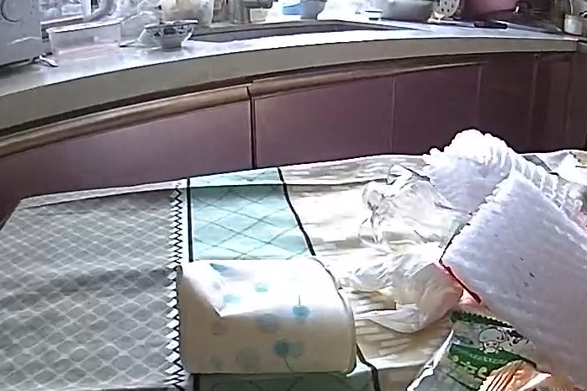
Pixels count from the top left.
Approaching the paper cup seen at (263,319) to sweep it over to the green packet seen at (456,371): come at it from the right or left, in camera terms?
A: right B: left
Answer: B: left
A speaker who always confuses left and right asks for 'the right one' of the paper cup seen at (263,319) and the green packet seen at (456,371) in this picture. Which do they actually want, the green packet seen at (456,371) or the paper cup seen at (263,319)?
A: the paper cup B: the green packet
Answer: A: the paper cup
